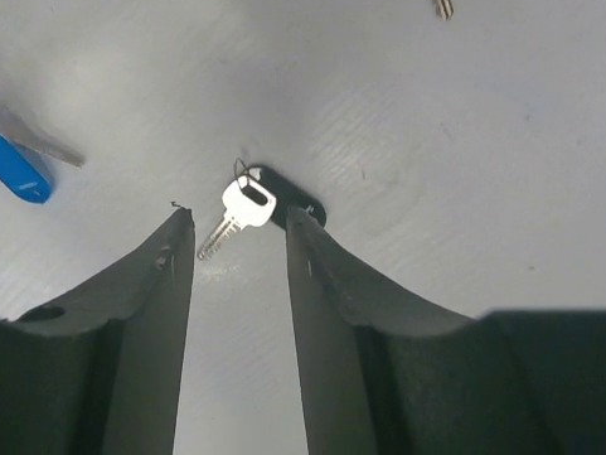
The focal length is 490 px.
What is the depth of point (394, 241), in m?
0.247
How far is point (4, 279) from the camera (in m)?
0.264
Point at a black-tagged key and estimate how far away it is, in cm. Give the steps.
Pixel: (287, 193)
Edges: (271, 219), (294, 185)
Size in pixels = √((294 − 271)² + (219 − 185)²) = 41 px
True size ≈ 2.1 cm
Distance from the camera = focal length × true size ÷ size in pixels = 490 × 2.1 ÷ 41 = 25.1 cm
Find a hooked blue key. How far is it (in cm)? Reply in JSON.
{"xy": [3, 158], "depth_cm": 23.0}
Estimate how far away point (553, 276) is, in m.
0.248
